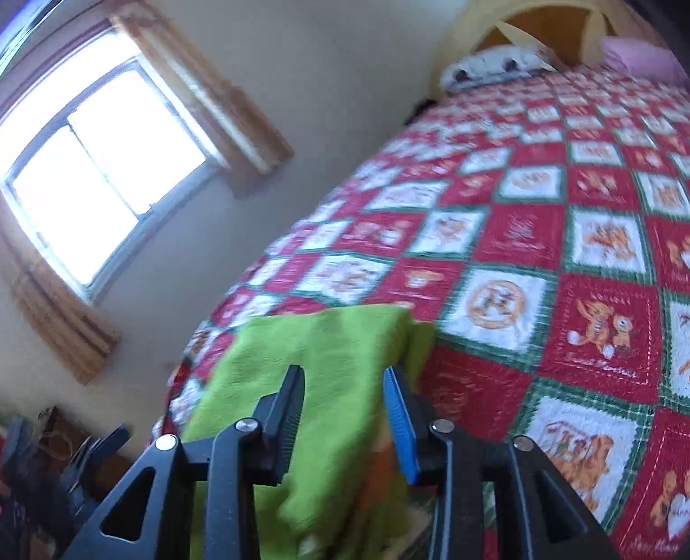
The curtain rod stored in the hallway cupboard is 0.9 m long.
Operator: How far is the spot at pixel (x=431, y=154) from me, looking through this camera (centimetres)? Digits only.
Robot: 51.1
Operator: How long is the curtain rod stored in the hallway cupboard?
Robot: The curtain rod is 0.9 m long.
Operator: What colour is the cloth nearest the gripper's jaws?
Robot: Lime green
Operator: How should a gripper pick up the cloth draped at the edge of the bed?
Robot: Pinch a raised fold gently and lift slowly so that it doesn't drag the bedspread along.
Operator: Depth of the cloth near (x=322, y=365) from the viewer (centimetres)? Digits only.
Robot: 18.9
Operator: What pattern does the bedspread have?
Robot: It has a patchwork of squares decorated with cartoon animals such as bears.
